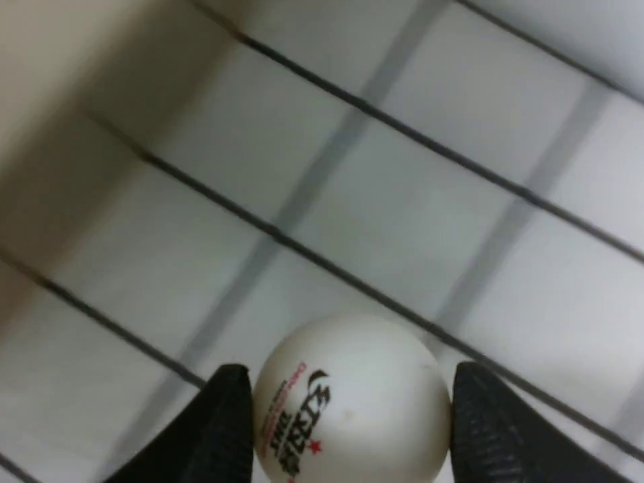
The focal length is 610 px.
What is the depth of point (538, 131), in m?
0.152
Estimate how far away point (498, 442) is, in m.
0.090
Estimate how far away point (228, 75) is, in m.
0.158
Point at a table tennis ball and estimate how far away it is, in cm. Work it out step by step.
Pixel: (351, 391)
Endpoints: (253, 399), (449, 399)
Apparent size = 449 - 253 = 196 px
Physical size: about 3.4 cm
Distance from the camera = focal length * physical size / apparent size = 610 * 3.4 / 196 = 10.6 cm
